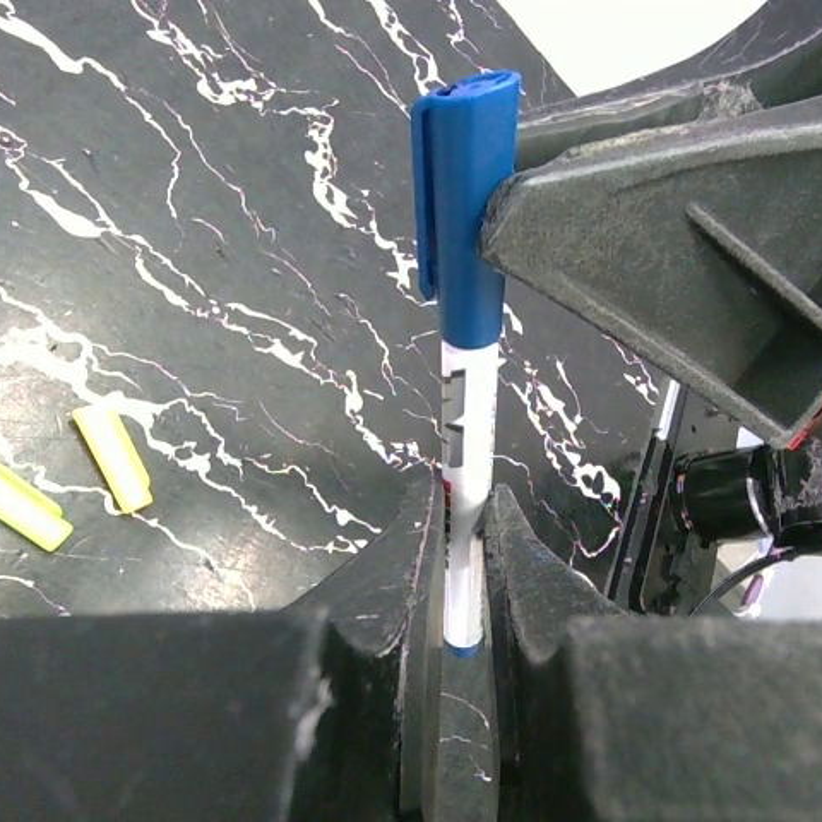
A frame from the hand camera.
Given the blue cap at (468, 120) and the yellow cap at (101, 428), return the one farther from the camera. the yellow cap
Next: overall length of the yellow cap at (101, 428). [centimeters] 4.1 centimetres
